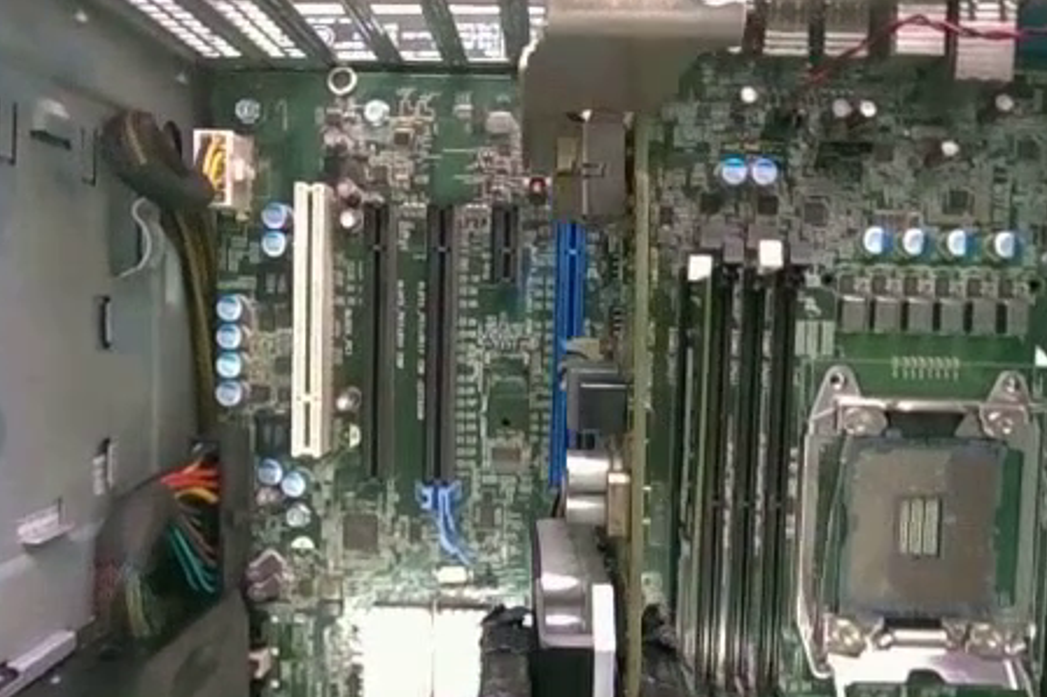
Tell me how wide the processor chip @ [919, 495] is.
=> around 4.8cm
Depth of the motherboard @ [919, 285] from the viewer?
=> around 29.3cm
